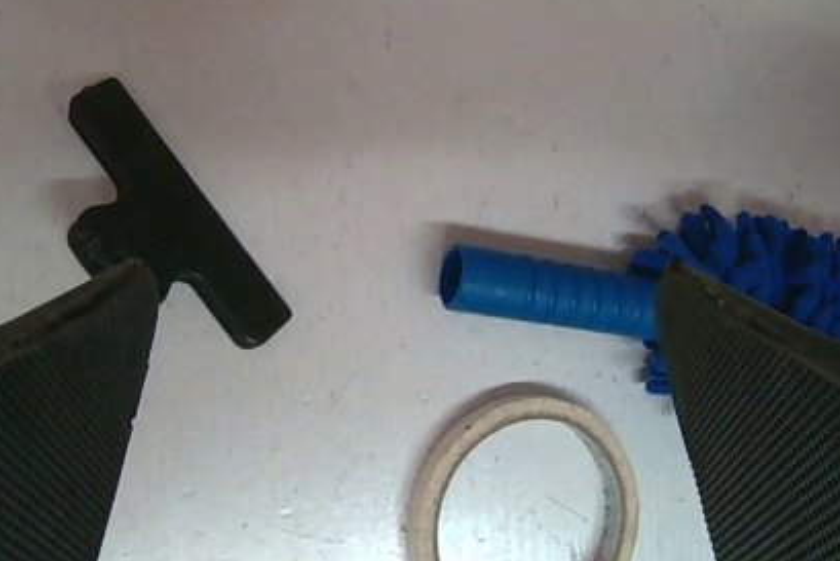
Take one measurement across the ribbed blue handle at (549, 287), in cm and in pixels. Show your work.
Physical size ~ 2.3 cm
Edges: (544, 324), (553, 261)
Apparent size = sqrt((553 - 544)**2 + (324 - 261)**2) = 64 px
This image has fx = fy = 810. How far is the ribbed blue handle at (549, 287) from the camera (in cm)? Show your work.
Distance from the camera = focal length * physical size / apparent size = 810 * 2.3 / 64 = 29.1 cm
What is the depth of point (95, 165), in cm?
26.4
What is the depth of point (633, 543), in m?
0.31
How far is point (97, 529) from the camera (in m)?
0.12
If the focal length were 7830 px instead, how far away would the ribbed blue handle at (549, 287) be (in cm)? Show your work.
Distance from the camera = focal length * physical size / apparent size = 7830 * 2.3 / 64 = 281.4 cm
